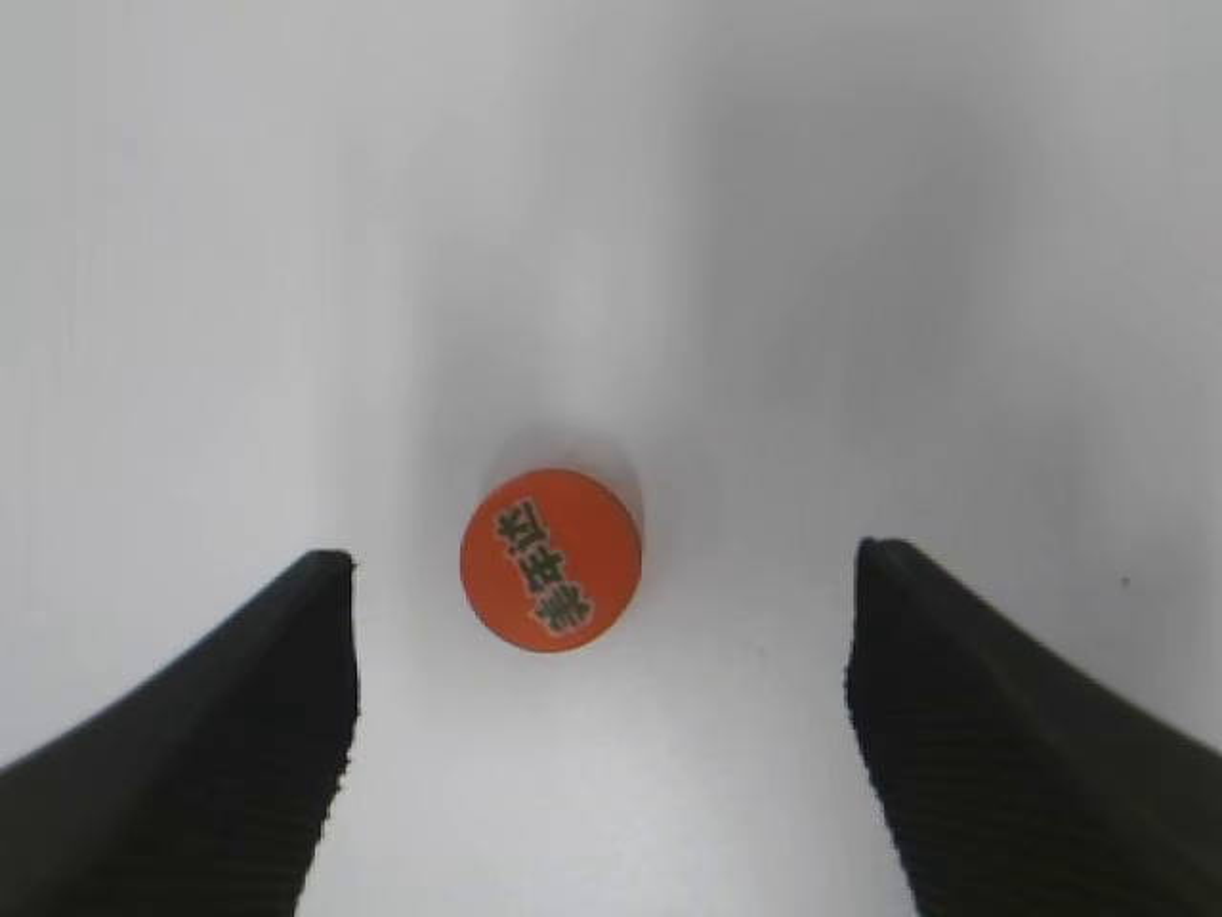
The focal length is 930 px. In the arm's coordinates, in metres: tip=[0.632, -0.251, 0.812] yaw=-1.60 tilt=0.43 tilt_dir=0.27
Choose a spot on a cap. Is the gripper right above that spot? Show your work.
Cap: at (550, 558)
Going straight down, the gripper lands at: (624, 585)
Gap right in the picture ≈ -0.011 m
Gap up in the picture ≈ 0.005 m
Picture right, in the arm's axes = (cos(yaw), sin(yaw)) = (cos(-1.60), sin(-1.60)) = (-0.029, -1.000)
Picture up, in the arm's axes = (-sin(yaw), cos(yaw)) = (1.000, -0.029)
Move = gap right × picture right + gap up × picture up = -0.011 × (-0.029, -1.000) + 0.005 × (1.000, -0.029) = (0.005, 0.011) m
New position = tip + move = (0.632, -0.251) + (0.005, 0.011) = (0.637, -0.240) m
Distance to move = √(0.005² + 0.011²) = 0.012 m
Lined up (within 0.02 m)? 0.012 < 0.02, so yes
